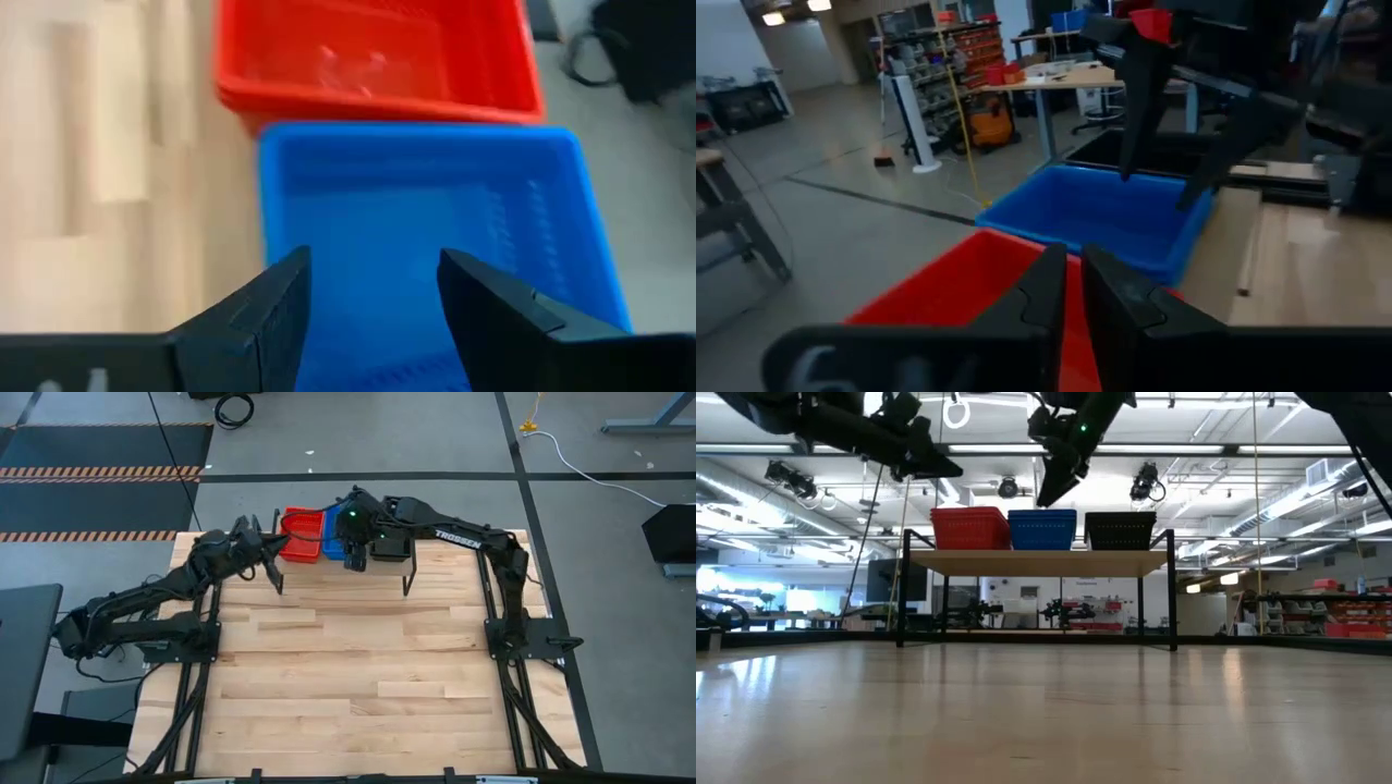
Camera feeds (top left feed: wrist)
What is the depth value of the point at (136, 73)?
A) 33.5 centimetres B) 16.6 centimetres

A

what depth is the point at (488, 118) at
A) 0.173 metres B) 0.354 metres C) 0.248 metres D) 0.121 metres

A

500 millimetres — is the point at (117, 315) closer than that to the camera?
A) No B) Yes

B

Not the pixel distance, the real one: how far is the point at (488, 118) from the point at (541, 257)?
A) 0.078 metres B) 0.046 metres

A

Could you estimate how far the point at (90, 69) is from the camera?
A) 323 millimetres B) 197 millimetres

A

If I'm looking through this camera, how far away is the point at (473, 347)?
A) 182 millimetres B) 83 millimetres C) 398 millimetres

B

